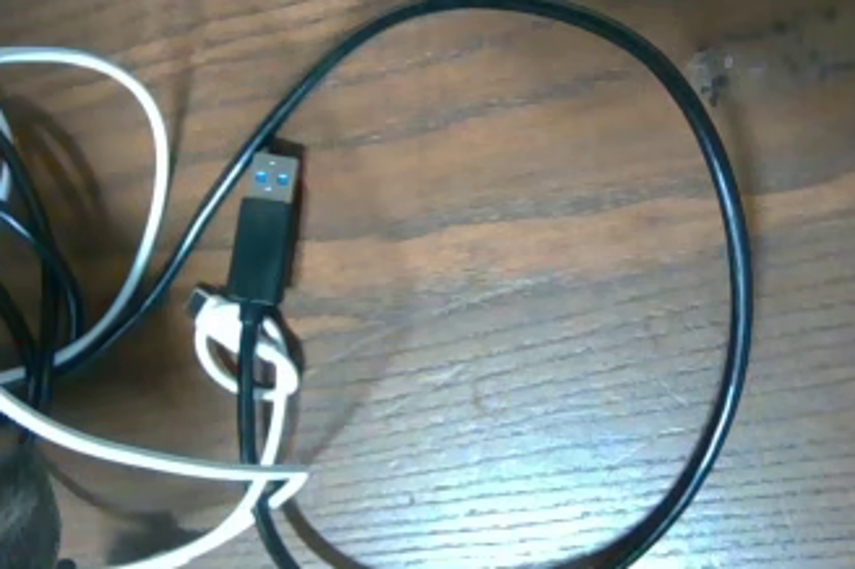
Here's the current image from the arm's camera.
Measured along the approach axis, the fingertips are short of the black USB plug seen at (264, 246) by 13.1 cm.
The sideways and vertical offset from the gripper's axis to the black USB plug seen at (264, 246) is 5.3 cm left and 2.9 cm down.
